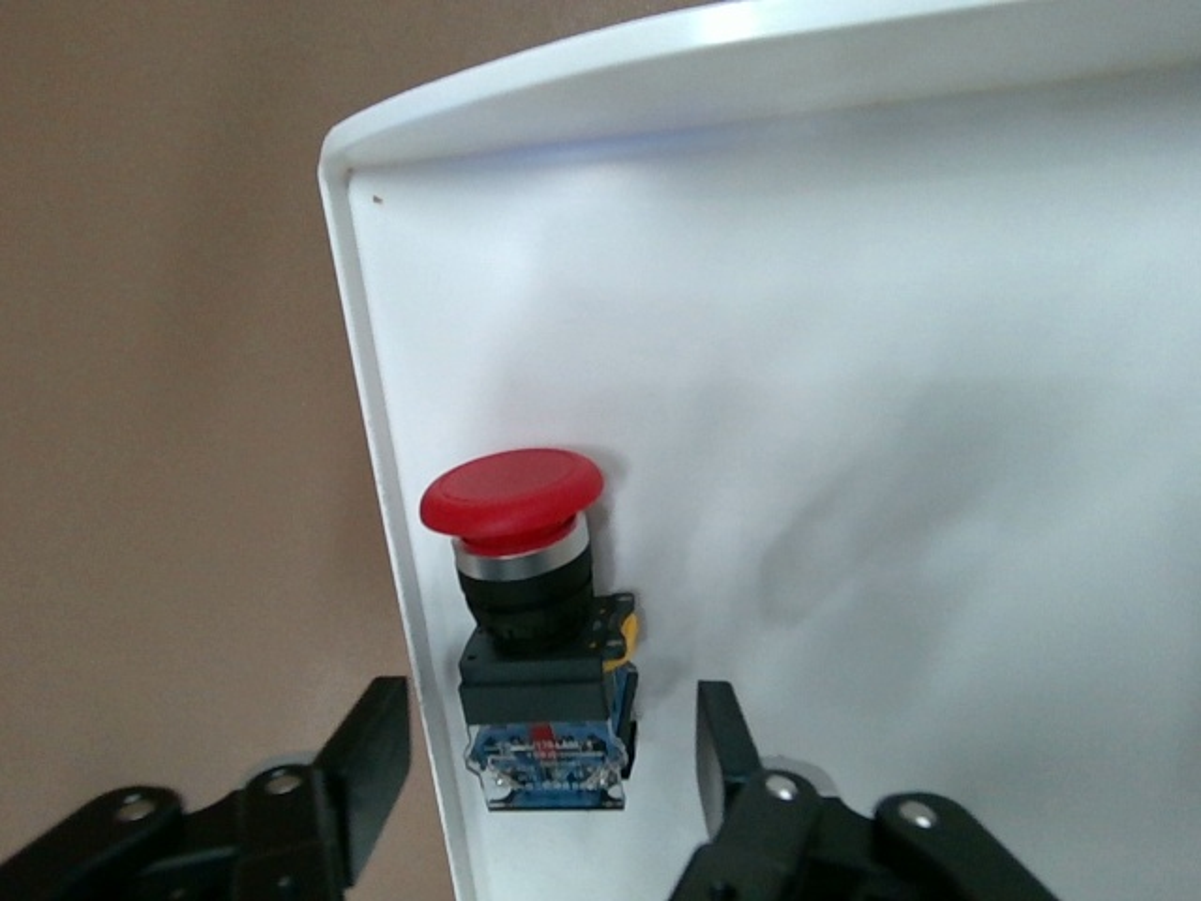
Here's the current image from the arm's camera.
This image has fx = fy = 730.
The length of the red button located at column 511, row 502 is about 4 cm.
The camera is separated from the red button located at column 511, row 502 by 15 cm.
